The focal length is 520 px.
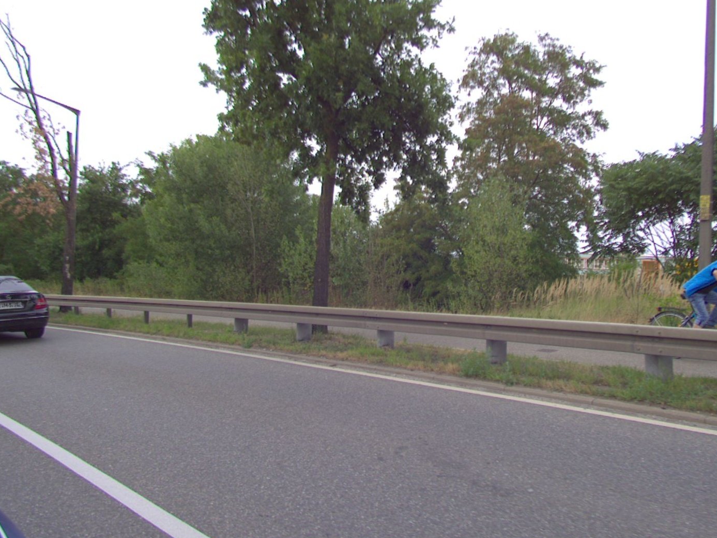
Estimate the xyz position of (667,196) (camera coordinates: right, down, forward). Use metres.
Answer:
(8.13, -1.86, 12.91)

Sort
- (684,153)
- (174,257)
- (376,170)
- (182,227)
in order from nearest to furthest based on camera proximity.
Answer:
(376,170) < (684,153) < (182,227) < (174,257)

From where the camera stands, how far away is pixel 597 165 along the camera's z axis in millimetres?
24732

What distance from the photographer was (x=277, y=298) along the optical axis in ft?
70.0

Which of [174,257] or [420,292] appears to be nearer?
[420,292]

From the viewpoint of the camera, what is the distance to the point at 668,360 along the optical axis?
5002 millimetres

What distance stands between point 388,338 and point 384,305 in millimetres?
9989

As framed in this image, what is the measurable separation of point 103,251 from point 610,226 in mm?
36919

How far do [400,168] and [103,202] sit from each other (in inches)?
1502

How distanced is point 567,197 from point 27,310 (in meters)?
18.8

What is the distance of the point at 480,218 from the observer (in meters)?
16.7

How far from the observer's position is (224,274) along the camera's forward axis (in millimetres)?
19913

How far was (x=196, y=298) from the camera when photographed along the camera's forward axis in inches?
825

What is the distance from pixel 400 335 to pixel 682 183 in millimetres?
9448

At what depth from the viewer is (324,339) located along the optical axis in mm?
10055

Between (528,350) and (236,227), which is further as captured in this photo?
(236,227)

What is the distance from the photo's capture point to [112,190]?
139 ft

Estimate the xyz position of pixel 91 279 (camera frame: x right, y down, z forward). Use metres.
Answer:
(-19.96, 0.78, 40.68)

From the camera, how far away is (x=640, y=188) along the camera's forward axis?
13301 millimetres

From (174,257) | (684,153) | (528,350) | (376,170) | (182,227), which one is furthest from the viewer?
(174,257)

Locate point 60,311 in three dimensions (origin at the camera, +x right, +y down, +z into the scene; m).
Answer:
(-6.09, 0.84, 11.18)

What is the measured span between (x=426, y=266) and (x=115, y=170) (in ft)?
102
